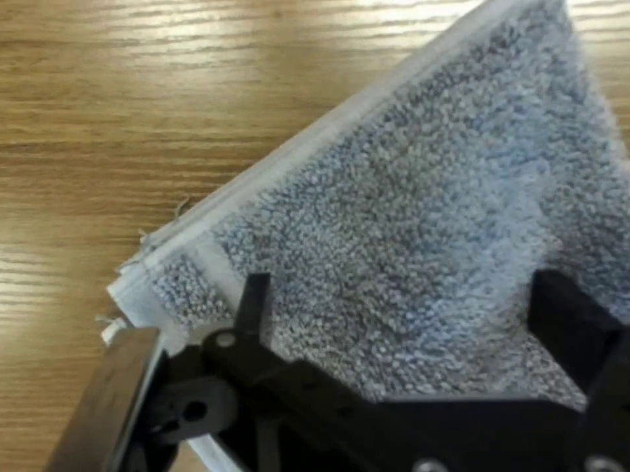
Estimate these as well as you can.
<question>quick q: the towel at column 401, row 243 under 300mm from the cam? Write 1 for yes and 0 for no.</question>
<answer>1</answer>
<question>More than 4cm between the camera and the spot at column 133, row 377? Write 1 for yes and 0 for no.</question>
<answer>1</answer>
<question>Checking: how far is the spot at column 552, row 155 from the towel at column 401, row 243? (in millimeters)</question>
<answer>55</answer>
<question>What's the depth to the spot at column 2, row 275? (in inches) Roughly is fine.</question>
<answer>8</answer>
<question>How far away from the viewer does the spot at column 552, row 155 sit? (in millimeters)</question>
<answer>152</answer>
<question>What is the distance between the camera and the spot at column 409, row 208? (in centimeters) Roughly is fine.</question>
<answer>16</answer>
